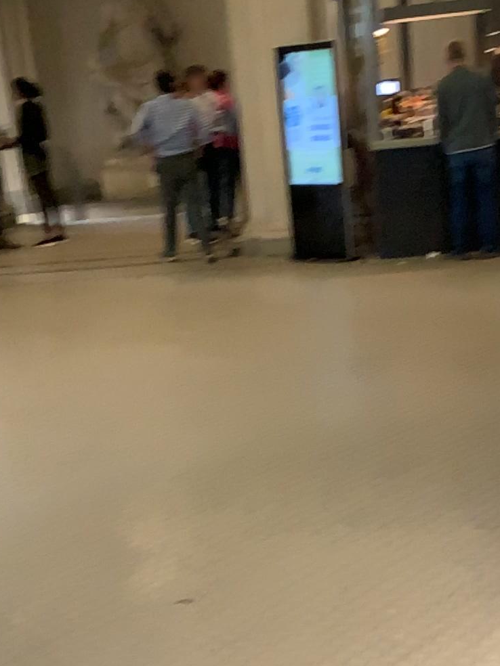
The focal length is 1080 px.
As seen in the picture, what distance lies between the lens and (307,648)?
2.89m

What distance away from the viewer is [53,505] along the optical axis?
4210 mm

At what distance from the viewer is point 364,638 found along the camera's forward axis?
291 centimetres

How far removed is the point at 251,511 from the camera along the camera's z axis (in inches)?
156

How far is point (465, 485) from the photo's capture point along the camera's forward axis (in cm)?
399

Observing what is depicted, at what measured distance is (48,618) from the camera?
3.25 m
